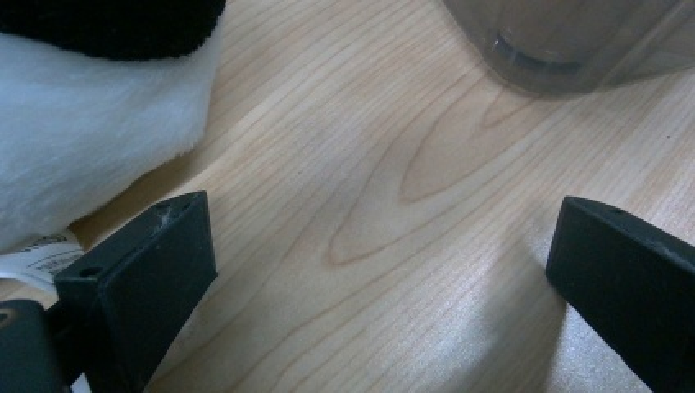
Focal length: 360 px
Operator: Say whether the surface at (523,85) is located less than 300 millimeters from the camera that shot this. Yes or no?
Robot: yes
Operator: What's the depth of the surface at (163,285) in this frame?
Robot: 67 millimeters
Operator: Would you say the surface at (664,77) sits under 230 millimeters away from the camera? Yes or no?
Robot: yes
